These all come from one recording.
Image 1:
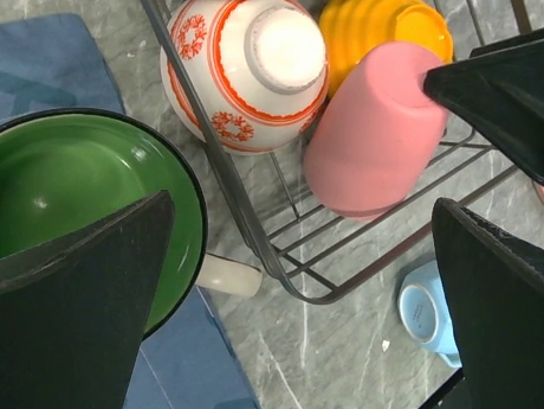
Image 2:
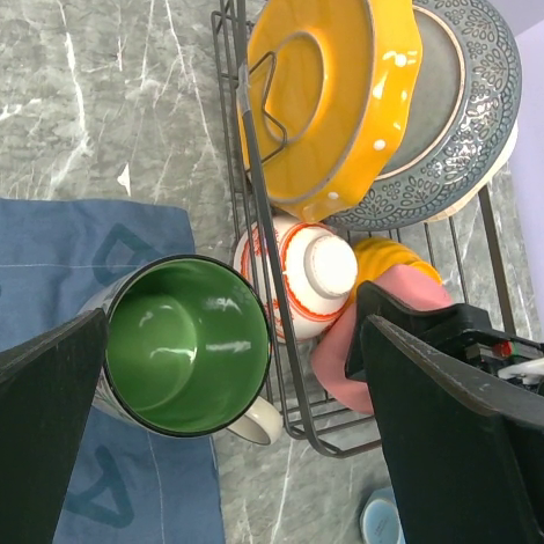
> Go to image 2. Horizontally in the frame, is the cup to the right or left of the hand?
Left.
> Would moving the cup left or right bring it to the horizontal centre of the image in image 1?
Left.
